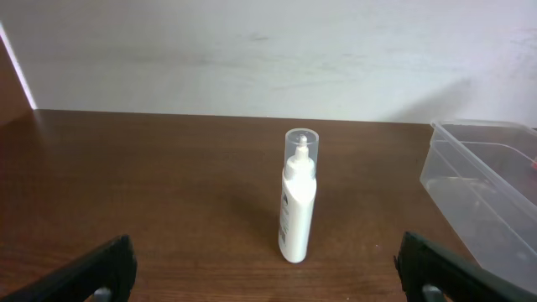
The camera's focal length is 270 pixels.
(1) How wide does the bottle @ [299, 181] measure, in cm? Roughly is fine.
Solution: 3 cm
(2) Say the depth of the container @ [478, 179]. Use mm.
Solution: 290 mm
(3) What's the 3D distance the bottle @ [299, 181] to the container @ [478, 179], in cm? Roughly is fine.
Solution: 20 cm
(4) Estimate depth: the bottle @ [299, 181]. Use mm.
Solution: 245 mm
